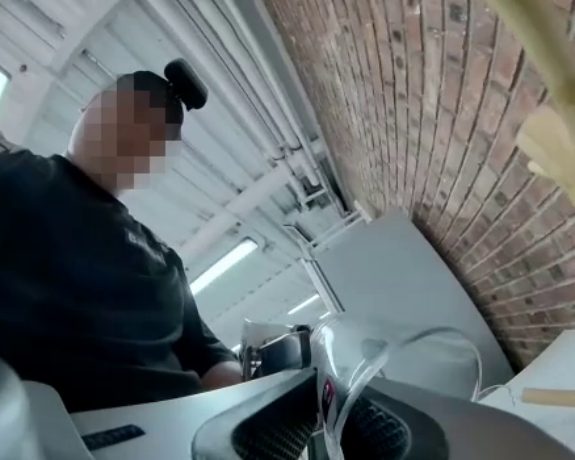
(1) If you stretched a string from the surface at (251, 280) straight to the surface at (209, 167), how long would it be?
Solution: 240.8 cm
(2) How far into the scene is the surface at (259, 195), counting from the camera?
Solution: 217.6 cm
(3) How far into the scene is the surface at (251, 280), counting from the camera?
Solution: 377.5 cm
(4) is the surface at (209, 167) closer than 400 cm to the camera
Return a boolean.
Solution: True
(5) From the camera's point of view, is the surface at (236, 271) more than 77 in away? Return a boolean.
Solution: True
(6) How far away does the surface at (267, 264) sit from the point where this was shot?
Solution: 361.8 cm
